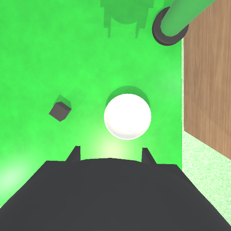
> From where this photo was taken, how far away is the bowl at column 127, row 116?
439 mm
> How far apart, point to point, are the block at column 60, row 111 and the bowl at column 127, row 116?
200 mm
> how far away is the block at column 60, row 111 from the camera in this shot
404 mm
